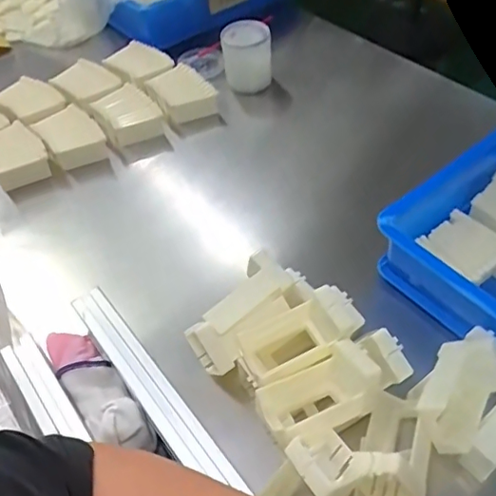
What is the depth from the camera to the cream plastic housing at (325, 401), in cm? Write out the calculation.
Edge pixels: (268, 429), (377, 365)
True span across the line of sight ≈ 11.4 cm
Apparent span = sqrt((377 - 268)^2 + (429 - 365)^2) = 126 px
Focal length ≈ 530 px
Depth = focal length * true span / apparent span = 530 * 11.4 / 126 = 48.0 cm
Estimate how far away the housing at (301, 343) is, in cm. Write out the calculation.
Edge pixels: (238, 366), (351, 301)
True span across the line of sight ≈ 13.1 cm
Apparent span = sqrt((351 - 238)^2 + (366 - 301)^2) = 130 px
Depth = focal length * true span / apparent span = 530 * 13.1 / 130 = 53.4 cm
